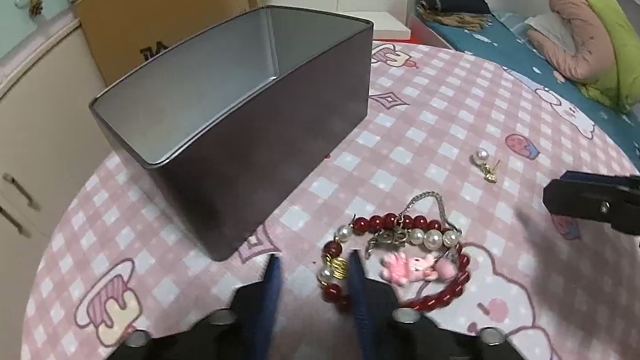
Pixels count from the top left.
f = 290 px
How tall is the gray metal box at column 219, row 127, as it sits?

It's 7 cm tall.

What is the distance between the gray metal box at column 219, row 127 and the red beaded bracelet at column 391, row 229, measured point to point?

Around 9 cm.

